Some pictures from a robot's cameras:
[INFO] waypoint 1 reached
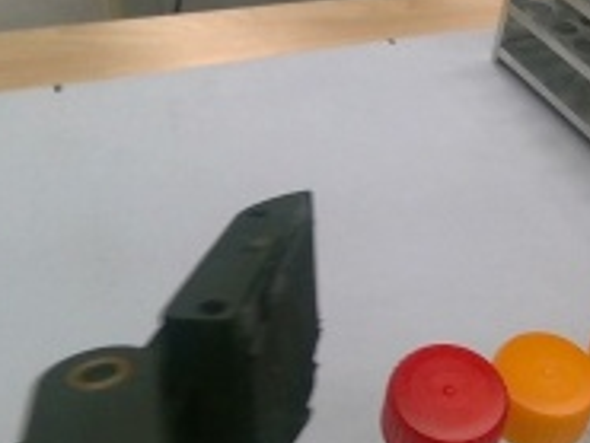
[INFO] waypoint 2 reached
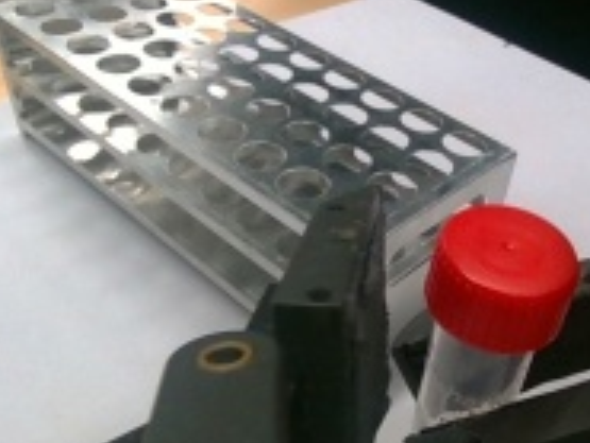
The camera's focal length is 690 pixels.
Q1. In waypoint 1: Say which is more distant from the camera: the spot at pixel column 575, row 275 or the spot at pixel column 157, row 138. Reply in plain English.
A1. The spot at pixel column 157, row 138 is farther.

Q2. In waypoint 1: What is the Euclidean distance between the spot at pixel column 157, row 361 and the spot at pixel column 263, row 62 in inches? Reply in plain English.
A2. Around 14.6 inches.

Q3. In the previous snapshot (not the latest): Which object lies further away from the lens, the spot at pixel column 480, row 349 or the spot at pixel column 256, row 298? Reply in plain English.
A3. The spot at pixel column 480, row 349.

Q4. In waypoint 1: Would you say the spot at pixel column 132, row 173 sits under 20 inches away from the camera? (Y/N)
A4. Y

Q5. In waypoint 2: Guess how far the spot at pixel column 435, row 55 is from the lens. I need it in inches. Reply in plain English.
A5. I'd estimate 20.2 inches.

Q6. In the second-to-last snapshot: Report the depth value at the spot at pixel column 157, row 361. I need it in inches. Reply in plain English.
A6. Around 2.9 inches.

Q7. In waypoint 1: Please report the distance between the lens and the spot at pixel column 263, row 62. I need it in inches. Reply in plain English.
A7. It's roughly 16.8 inches from the lens.

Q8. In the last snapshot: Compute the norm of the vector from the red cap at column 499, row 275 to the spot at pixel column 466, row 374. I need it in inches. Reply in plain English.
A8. roughly 0.7 inches

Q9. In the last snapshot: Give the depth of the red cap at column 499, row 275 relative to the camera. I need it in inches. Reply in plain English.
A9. Maybe 3.5 inches.

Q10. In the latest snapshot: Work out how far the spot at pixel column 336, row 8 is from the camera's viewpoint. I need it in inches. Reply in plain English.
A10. Roughly 22.7 inches from the viewpoint.

